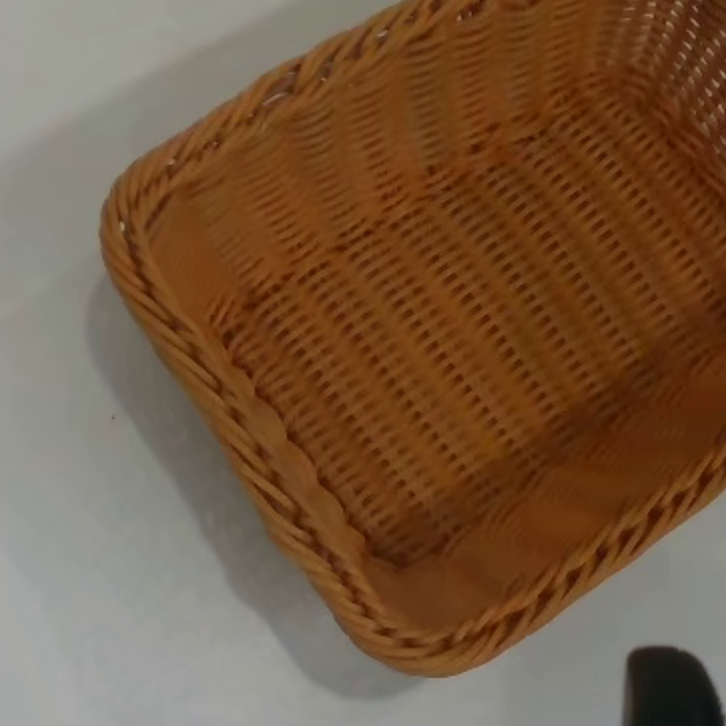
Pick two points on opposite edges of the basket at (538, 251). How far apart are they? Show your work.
Actual span ≈ 20.9 cm
Edge pixels: (383, 13), (708, 498)
Apparent span = √((708 - 383)² + (498 - 13)²) = 584 px
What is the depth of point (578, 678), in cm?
49.7
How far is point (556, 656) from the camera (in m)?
0.497
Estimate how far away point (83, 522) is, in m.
0.462
